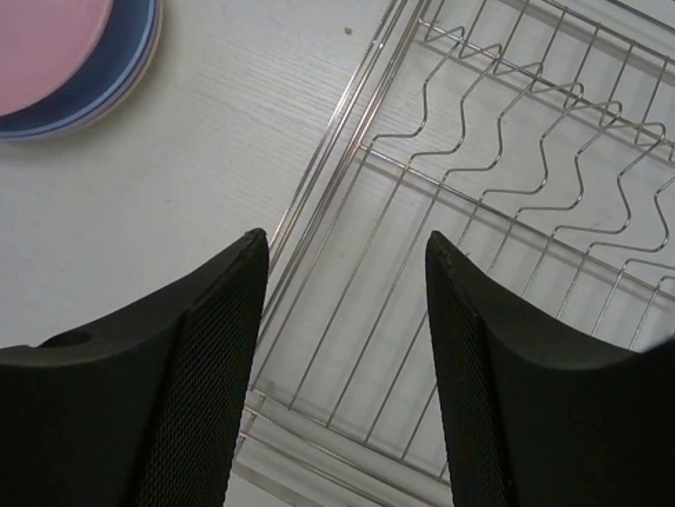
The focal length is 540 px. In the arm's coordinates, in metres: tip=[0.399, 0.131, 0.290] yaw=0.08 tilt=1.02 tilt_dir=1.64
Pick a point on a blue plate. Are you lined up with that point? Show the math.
Blue plate: at (124, 43)
Where the gripper would land if lowered straight down: (352, 249)
Gap right in the picture ≈ -0.172 m
Gap up in the picture ≈ 0.150 m
Picture right, in the arm's axes = (cos(yaw), sin(yaw)) = (cos(0.08), sin(0.08)) = (0.997, 0.080)
Picture up, in the arm's axes = (-sin(yaw), cos(yaw)) = (-0.080, 0.997)
Move = gap right · picture right + gap up · picture up = -0.172 · (0.997, 0.080) + 0.150 · (-0.080, 0.997) = (-0.183, 0.136) m
New position = tip + move = (0.399, 0.131) + (-0.183, 0.136) = (0.216, 0.267) m
Distance to move = √((-0.183)² + 0.136²) = 0.228 m
Lined up (within 0.02 m)? 0.228 ≥ 0.02, so no
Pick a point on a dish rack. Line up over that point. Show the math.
Dish rack: at (548, 109)
Where the gripper would land if lowered straight down: (352, 249)
Gap right in the picture ≈ 0.157 m
Gap up in the picture ≈ 0.113 m
Picture right, in the arm's axes = (cos(yaw), sin(yaw)) = (cos(0.08), sin(0.08)) = (0.997, 0.080)
Picture up, in the arm's axes = (-sin(yaw), cos(yaw)) = (-0.080, 0.997)
Move = gap right · picture right + gap up · picture up = 0.157 · (0.997, 0.080) + 0.113 · (-0.080, 0.997) = (0.147, 0.125) m
New position = tip + move = (0.399, 0.131) + (0.147, 0.125) = (0.546, 0.256) m
Distance to move = √(0.147² + 0.125²) = 0.193 m
Lined up already (within 0.02 m)? 0.193 ≥ 0.02, so no
